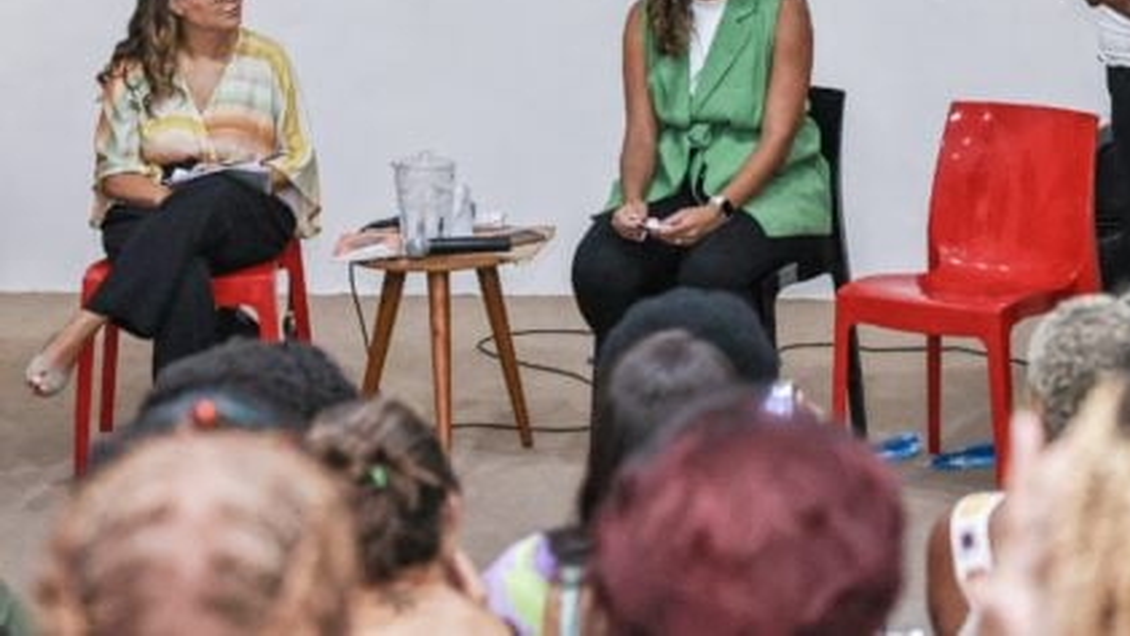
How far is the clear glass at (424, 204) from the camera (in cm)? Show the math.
Opposite edges: (411, 155), (423, 256)
Physical size ≈ 21.3 cm
Size in pixels = √((423 − 411)² + (256 − 155)²) = 102 px
Focal length ≈ 3870 px
Distance from the camera = focal length × physical size ÷ size in pixels = 3870 × 21.3 ÷ 102 = 808.1 cm
